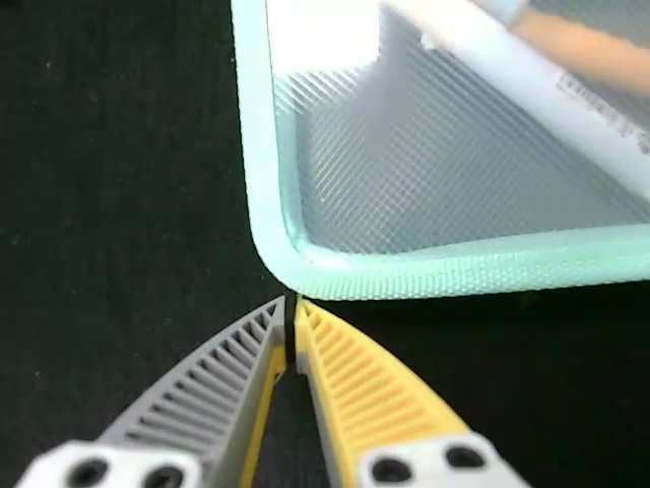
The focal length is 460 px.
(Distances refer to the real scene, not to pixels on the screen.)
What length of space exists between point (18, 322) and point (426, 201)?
5.05 inches

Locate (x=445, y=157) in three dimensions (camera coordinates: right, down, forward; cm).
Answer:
(3.6, -2.3, 12.8)

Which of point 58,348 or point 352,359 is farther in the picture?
point 58,348

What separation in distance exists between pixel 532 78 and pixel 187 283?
0.368 ft

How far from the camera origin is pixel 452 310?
0.421 ft

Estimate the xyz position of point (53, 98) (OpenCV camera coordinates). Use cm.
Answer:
(-8.2, -4.4, 14.6)

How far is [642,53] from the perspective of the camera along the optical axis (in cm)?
12.1

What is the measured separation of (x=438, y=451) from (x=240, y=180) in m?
0.092

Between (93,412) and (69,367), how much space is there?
0.60 inches

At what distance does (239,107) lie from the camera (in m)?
0.139

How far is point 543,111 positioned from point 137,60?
119 mm

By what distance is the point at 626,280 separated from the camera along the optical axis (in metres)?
0.113

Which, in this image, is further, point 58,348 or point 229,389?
point 58,348

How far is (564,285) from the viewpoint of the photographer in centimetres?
11.6

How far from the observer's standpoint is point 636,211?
0.398 feet

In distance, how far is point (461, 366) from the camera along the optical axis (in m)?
0.127

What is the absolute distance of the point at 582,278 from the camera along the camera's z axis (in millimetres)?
114

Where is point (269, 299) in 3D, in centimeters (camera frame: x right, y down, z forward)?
(-1.3, 1.8, 13.5)

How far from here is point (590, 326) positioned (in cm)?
12.4

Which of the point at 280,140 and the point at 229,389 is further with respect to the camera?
the point at 280,140

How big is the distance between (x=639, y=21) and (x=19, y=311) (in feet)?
0.643
